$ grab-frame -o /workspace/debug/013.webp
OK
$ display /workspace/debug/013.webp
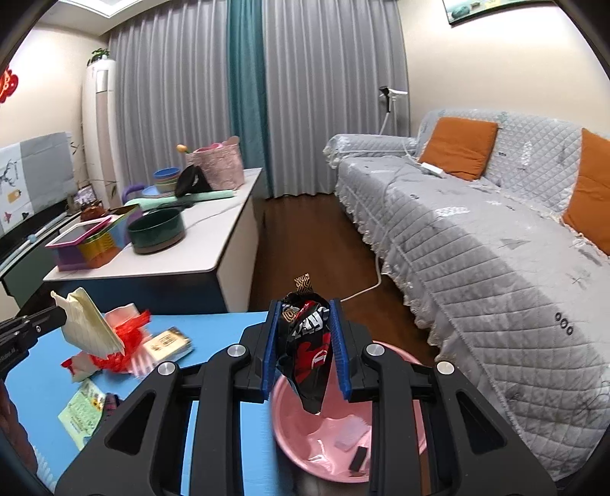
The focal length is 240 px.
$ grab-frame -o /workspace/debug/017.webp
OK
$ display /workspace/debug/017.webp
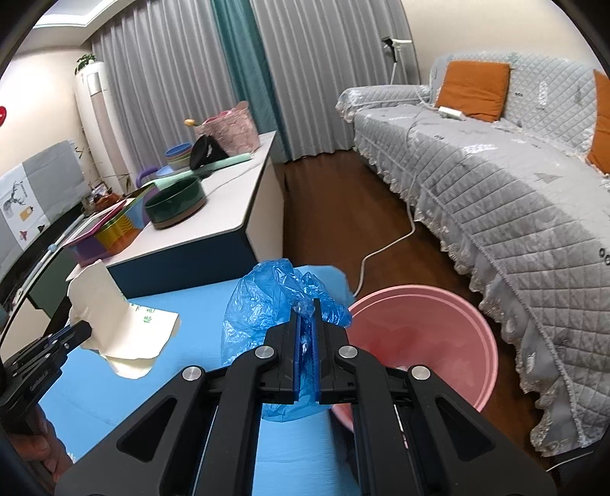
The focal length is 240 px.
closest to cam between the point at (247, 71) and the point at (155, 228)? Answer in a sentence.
In the depth comparison of the point at (247, 71) and the point at (155, 228), the closer one is the point at (155, 228).

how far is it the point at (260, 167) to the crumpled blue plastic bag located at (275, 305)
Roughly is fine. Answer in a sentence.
The straight-line distance between the point at (260, 167) and the crumpled blue plastic bag located at (275, 305) is 56 centimetres.

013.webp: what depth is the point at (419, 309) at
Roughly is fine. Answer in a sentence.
The distance from the camera to the point at (419, 309) is 64 centimetres.

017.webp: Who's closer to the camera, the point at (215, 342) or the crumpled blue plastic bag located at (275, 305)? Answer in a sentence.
Of the point at (215, 342) and the crumpled blue plastic bag located at (275, 305), the shallower in depth is the crumpled blue plastic bag located at (275, 305).

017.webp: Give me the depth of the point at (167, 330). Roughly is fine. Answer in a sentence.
Along the camera's viewing axis, the point at (167, 330) is 20 centimetres out.

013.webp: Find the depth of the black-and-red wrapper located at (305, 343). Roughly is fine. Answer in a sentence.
The black-and-red wrapper located at (305, 343) sits 11 centimetres from the camera.

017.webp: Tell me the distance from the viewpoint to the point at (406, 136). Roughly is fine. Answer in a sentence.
The camera depth at the point at (406, 136) is 74 centimetres.

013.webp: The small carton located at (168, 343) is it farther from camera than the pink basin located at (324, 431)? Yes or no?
No

